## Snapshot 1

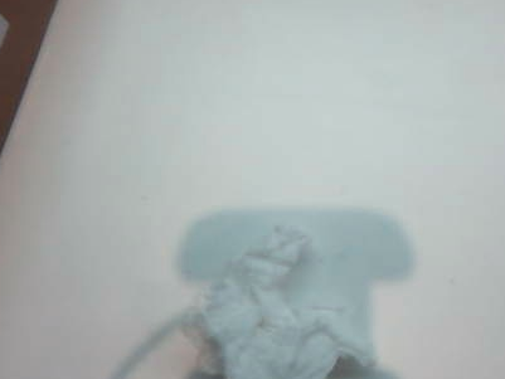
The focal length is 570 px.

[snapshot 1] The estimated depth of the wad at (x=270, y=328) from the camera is 19.0 cm.
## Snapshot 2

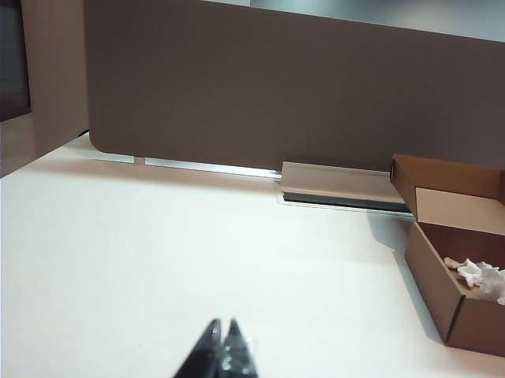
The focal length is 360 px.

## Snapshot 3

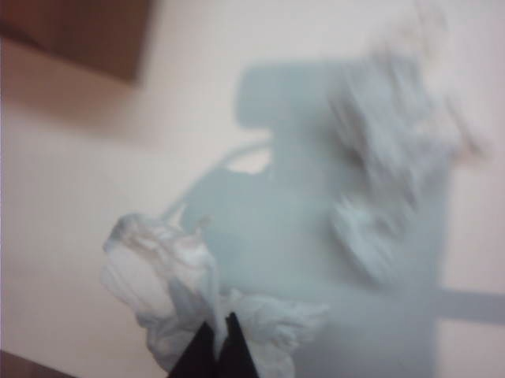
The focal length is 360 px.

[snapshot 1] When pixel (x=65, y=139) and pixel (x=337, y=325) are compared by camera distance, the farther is pixel (x=65, y=139).
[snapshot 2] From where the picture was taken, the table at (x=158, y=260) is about 45.9 cm away.
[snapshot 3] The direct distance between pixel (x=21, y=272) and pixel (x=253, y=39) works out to 19.2 cm.
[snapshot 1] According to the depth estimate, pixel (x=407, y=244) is 21.0 cm from the camera.
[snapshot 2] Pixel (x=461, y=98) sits 74.7 cm from the camera.
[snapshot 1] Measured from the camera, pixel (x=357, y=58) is 23.1 cm away.
